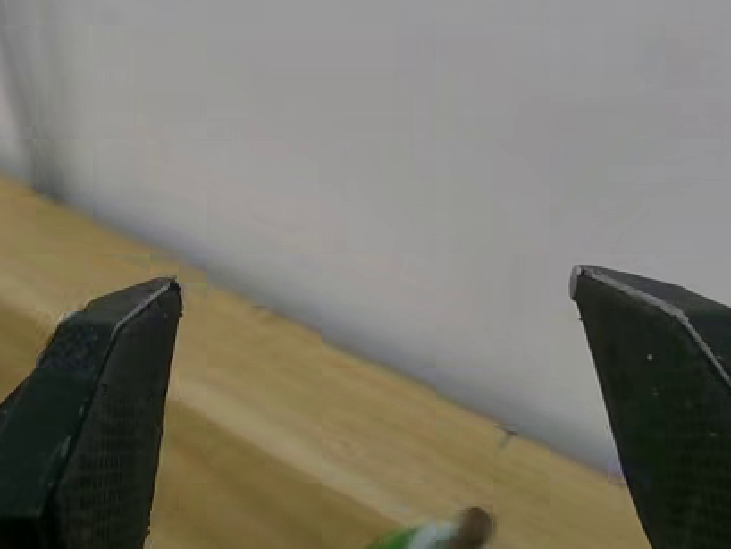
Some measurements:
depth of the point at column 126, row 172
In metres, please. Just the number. 0.326
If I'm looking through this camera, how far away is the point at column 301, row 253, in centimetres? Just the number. 31.7
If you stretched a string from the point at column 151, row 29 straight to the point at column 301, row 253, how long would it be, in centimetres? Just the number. 11.5
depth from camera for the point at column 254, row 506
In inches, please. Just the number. 9.2
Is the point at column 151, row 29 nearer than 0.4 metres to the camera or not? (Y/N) Y
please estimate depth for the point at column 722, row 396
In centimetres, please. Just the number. 7.0
